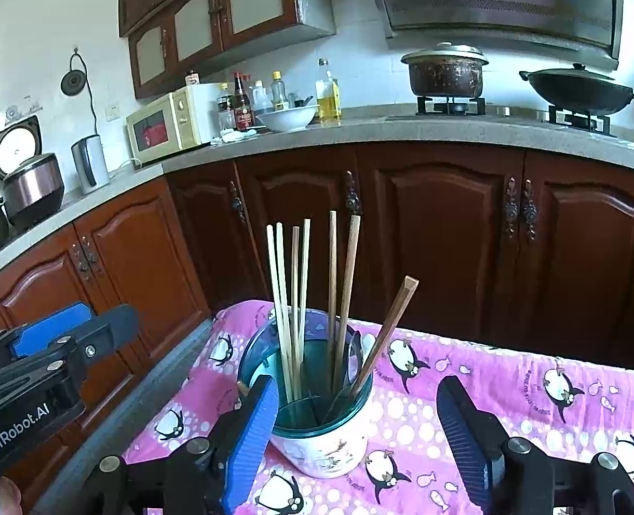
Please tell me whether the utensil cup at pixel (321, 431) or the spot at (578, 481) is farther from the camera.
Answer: The utensil cup at pixel (321, 431), by depth.
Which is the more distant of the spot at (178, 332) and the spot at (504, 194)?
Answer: I'd go with the spot at (178, 332).
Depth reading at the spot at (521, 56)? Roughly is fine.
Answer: About 32 inches.
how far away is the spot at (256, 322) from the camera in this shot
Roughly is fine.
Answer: 19 inches from the camera.
